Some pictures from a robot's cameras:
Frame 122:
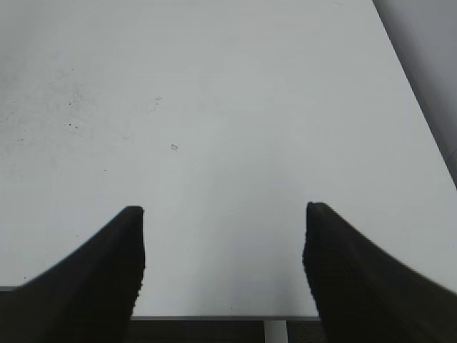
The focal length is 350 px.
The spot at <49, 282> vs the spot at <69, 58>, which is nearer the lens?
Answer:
spot at <49, 282>
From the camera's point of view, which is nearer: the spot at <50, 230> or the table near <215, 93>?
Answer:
spot at <50, 230>
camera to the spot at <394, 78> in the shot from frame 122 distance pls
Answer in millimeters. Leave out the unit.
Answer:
503
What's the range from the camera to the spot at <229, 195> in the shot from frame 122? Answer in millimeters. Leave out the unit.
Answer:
380
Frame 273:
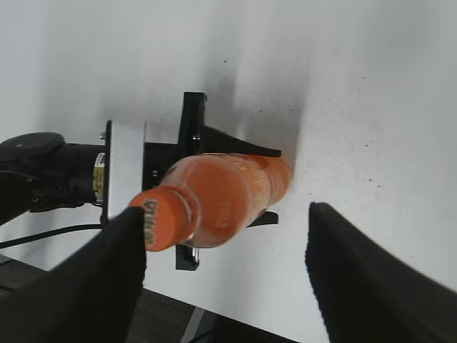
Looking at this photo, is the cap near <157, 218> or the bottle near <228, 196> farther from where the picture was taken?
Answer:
bottle
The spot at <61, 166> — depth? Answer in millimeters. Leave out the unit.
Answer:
315
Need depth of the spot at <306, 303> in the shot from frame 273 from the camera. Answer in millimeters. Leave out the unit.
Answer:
389
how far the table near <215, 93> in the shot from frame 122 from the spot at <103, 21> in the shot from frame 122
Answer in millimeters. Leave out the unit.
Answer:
240
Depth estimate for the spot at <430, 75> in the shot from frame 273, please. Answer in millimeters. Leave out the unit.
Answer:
333
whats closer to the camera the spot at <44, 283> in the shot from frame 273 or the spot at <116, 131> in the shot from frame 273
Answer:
spot at <44, 283> in the shot from frame 273
